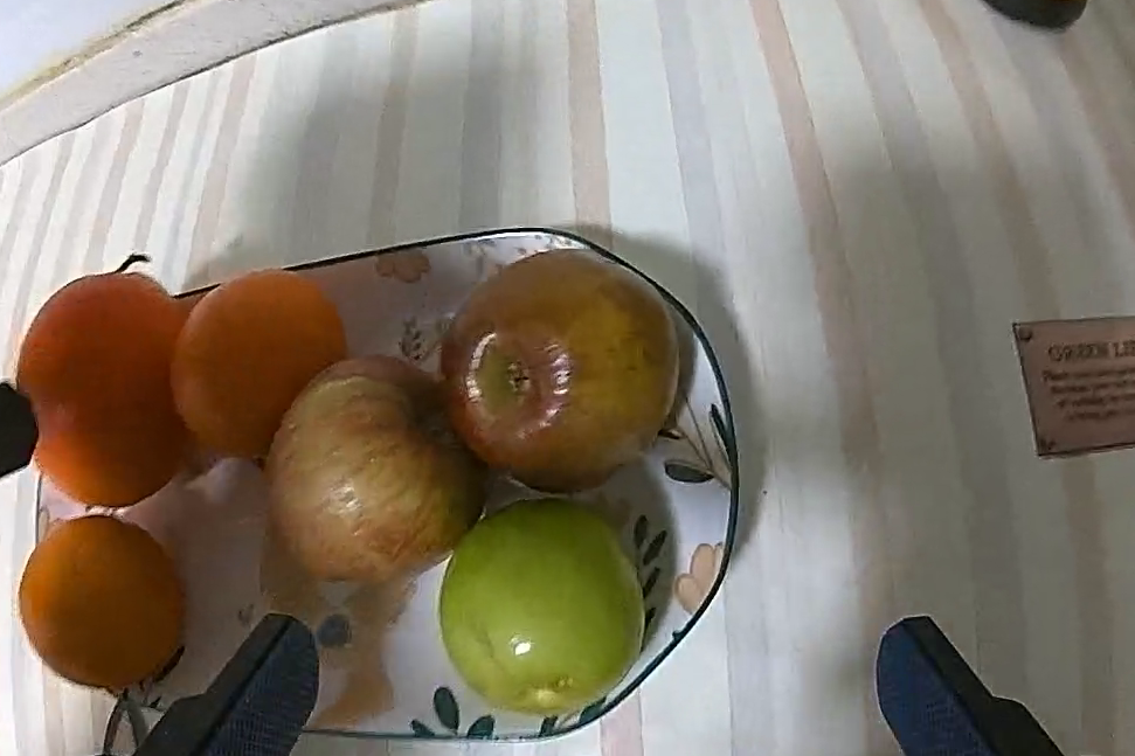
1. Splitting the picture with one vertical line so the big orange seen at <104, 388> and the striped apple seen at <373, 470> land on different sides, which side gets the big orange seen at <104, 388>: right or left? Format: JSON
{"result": "left"}
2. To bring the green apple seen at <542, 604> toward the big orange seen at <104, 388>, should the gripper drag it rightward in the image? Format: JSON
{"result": "no"}
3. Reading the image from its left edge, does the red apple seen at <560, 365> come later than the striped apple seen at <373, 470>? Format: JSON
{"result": "yes"}
